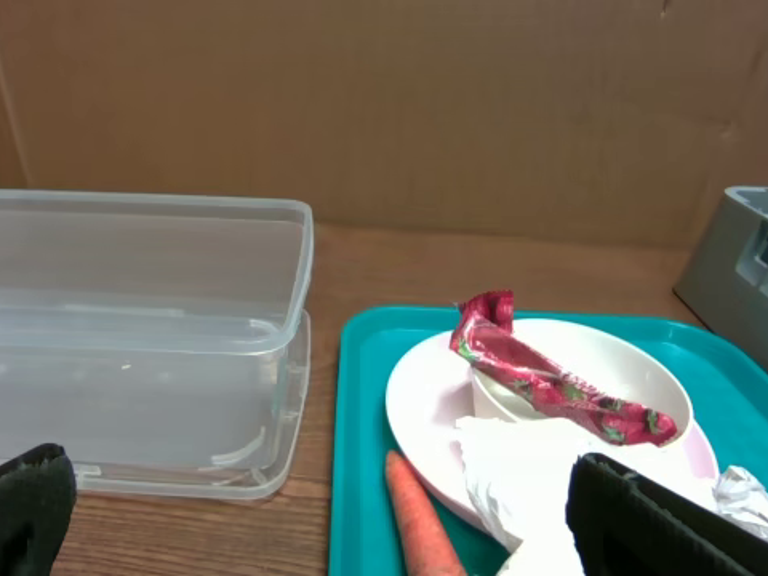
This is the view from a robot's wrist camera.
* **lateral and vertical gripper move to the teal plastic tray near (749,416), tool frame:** Right 28.8 cm, down 15.8 cm.
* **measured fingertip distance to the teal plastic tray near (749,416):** 38.7 cm.
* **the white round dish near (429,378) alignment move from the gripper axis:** Right 7.3 cm, down 13.9 cm.
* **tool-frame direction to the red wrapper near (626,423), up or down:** Down.
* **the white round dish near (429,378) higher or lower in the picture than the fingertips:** Higher.
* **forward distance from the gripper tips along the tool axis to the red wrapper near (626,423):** 14.8 cm.
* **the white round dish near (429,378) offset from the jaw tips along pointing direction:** 22.2 cm.
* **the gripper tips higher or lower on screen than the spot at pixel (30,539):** Higher.
